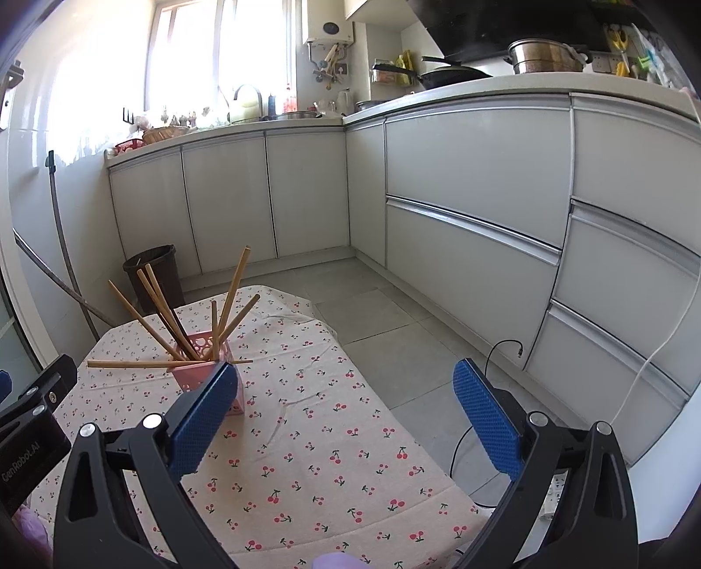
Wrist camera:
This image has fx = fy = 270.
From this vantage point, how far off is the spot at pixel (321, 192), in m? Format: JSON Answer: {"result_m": 1.30}
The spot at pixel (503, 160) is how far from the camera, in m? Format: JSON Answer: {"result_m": 0.49}
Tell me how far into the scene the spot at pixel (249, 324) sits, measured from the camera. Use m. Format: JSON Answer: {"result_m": 0.51}
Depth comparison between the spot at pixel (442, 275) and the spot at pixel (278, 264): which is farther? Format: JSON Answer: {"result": "spot at pixel (278, 264)"}
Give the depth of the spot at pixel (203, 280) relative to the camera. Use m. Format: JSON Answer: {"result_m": 1.24}
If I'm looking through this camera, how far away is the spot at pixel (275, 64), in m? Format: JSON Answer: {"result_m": 1.33}
